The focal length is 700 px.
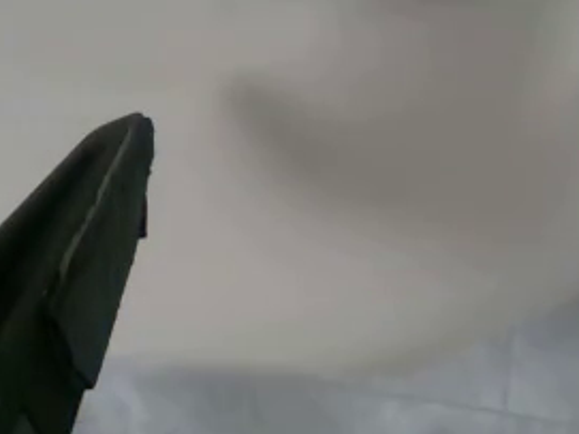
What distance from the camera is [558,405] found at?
633 mm

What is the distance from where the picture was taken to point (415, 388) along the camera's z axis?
0.713 metres

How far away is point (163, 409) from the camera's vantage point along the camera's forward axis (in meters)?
0.897

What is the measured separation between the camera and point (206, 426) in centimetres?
85.7

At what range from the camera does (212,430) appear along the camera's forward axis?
85.0 cm

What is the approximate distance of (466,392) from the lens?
2.239 feet

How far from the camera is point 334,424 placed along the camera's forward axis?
2.489 ft

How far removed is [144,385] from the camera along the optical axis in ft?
3.019
